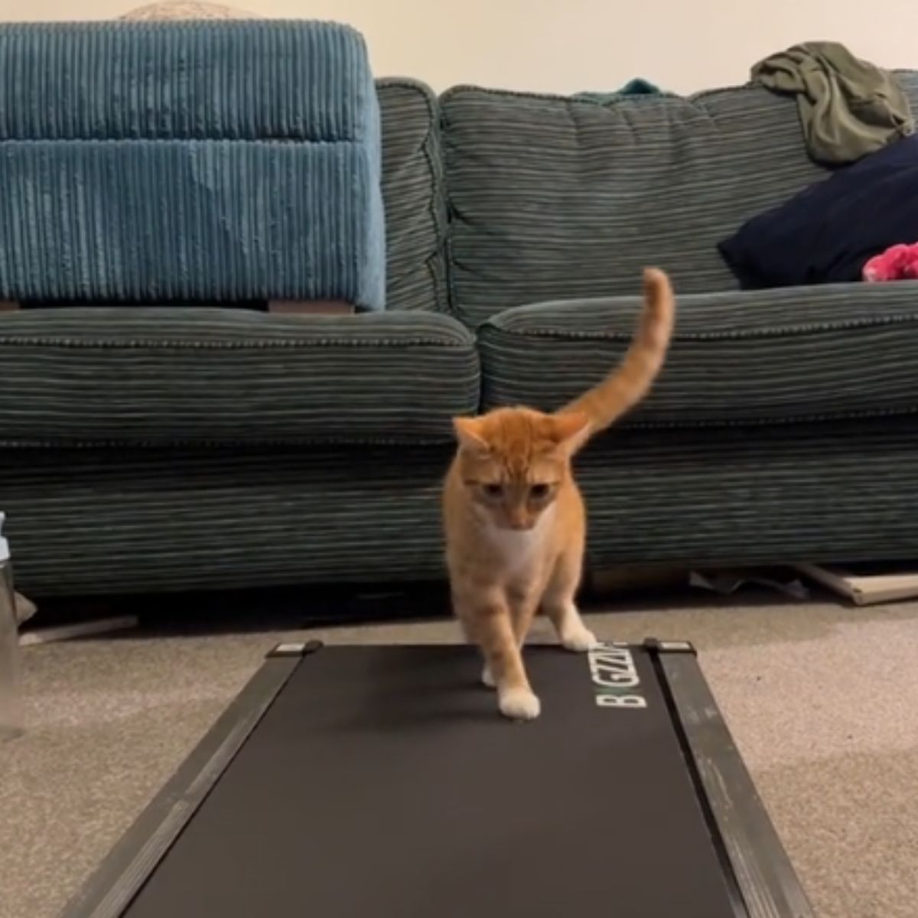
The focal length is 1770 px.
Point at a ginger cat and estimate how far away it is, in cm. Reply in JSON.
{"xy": [534, 510], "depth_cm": 204.8}
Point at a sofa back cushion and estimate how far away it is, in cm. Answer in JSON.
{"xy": [413, 197], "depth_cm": 327.6}
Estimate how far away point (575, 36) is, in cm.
366.0
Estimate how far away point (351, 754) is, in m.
1.84
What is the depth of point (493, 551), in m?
2.08
